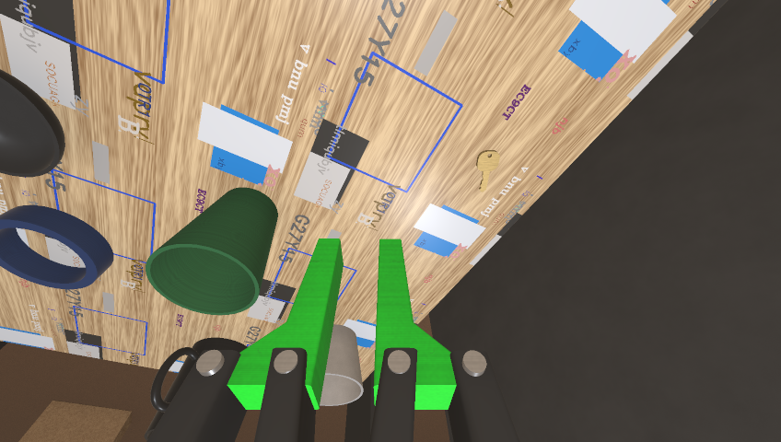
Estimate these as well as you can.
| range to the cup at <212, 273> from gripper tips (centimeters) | 22.5 |
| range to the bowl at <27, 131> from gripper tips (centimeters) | 33.0 |
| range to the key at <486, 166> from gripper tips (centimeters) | 21.0 |
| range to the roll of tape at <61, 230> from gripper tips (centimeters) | 35.4 |
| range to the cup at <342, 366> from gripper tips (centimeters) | 31.7 |
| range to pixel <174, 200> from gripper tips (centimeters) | 27.8 |
